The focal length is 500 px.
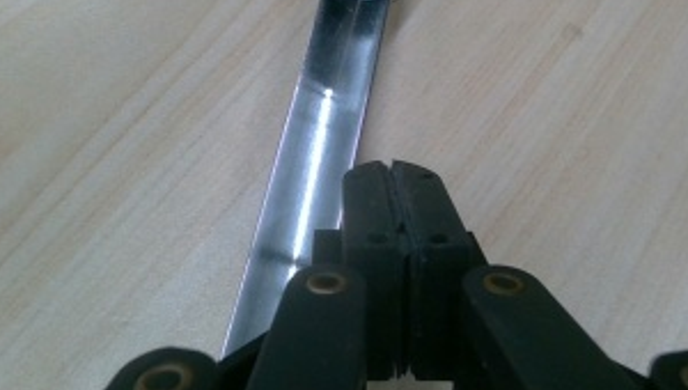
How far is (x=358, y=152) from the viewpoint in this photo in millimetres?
116

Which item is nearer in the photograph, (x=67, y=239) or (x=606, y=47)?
(x=67, y=239)

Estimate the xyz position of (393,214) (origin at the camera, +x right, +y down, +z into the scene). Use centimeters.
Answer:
(0.8, 0.3, 8.4)

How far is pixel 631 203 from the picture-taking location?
0.123 m

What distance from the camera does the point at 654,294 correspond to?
11.7 centimetres

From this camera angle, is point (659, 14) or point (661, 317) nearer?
point (661, 317)

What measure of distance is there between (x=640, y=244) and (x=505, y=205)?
3.4cm

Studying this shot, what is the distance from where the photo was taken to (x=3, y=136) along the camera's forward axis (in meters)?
0.116

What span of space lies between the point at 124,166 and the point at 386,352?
0.076m

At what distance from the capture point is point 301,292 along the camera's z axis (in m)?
0.069

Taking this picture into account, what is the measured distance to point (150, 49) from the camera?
125 mm

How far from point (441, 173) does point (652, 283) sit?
0.055 meters

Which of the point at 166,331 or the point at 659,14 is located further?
the point at 659,14

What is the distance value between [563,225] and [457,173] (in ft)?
0.092

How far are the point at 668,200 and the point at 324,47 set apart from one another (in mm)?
95

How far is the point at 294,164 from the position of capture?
0.118 metres

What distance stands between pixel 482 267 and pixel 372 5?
3.34 inches

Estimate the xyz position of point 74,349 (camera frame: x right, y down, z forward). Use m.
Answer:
(-0.056, 0.032, 0.104)

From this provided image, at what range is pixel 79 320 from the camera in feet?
0.347

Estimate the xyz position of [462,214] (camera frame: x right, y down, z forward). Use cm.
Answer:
(2.8, 0.4, 11.9)

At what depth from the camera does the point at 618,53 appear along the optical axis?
136 millimetres
